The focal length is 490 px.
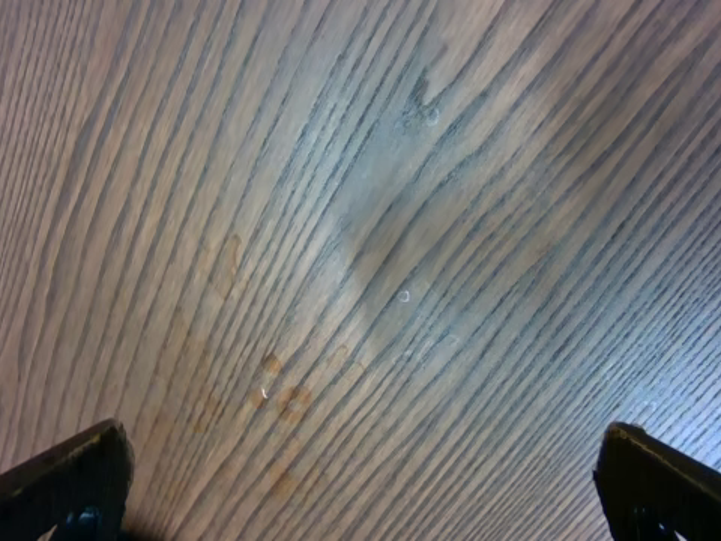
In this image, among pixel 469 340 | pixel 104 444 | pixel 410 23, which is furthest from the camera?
pixel 469 340

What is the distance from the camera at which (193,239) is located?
8.22 inches

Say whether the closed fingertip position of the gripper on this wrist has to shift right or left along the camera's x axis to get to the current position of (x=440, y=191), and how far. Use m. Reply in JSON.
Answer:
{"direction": "right", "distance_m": 0.029}

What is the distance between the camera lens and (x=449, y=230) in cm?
18.0

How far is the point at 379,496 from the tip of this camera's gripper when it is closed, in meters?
0.140

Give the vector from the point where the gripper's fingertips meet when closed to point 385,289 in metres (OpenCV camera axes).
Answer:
(0.010, -0.027, 0.097)

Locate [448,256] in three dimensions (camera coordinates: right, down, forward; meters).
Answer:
(0.033, -0.005, 0.183)

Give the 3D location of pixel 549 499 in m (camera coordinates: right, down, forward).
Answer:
(0.077, 0.093, 0.198)

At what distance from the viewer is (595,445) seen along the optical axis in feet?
0.614

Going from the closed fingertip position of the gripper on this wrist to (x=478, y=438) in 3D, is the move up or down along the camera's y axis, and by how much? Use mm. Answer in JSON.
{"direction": "down", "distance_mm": 34}

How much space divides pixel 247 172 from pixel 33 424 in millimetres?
192

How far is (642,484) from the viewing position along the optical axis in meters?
0.080

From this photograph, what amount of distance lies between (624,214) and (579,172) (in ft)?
0.069

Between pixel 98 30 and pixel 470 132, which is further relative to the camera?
pixel 98 30

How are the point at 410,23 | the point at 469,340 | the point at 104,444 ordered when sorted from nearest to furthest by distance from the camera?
1. the point at 104,444
2. the point at 410,23
3. the point at 469,340

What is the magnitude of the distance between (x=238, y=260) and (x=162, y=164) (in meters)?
0.051

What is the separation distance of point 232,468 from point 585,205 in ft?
0.637

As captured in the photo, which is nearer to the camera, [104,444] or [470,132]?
[104,444]

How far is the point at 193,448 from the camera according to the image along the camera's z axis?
23.8 cm

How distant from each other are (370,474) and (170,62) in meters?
0.191

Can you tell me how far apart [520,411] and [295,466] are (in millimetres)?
105

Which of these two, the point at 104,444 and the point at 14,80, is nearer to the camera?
the point at 104,444

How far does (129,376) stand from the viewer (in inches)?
9.30

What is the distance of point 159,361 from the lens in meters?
0.229

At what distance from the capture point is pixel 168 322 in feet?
0.730

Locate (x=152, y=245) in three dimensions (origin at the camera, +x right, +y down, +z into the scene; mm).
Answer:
(-92, -11, 215)

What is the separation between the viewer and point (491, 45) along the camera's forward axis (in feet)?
0.531
